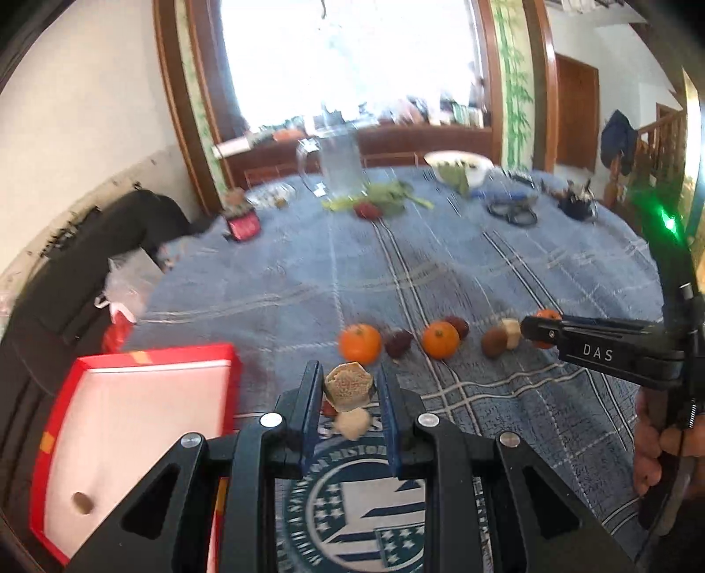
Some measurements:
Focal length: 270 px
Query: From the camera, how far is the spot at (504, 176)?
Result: 21.6 inches
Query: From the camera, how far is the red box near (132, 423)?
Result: 7.3 inches
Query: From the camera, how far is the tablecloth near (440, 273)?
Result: 11.5 inches
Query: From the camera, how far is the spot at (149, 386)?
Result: 8.7 inches
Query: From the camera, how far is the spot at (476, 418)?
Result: 6.7 inches
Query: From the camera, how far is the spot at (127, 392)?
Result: 8.4 inches
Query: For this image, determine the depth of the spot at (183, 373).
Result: 9.3 inches
